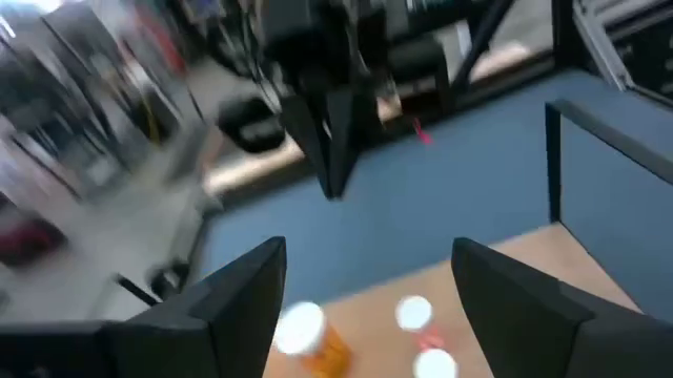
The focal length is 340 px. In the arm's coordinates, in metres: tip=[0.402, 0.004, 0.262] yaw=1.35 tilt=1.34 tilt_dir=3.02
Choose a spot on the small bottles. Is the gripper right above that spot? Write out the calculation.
Small bottles: at (305, 331)
Spot straight below the gripper: below the picture
Gap right in the picture ≈ -0.099 m
Gap up in the picture ≈ 0.082 m
Picture right, in the arm's axes = (cos(yaw), sin(yaw)) = (cos(1.35), sin(1.35)) = (0.219, 0.976)
Picture up, in the arm's axes = (-sin(yaw), cos(yaw)) = (-0.976, 0.219)
Move = gap right × picture right + gap up × picture up = -0.099 × (0.219, 0.976) + 0.082 × (-0.976, 0.219) = (-0.102, -0.079) m
Target = tip + move = (0.402, 0.004) + (-0.102, -0.079) = (0.300, -0.075) m
Length of the move = √((-0.102)² + (-0.079)²) = 0.129 m
Lined up (within 0.02 m)? 0.129 ≥ 0.02, so no
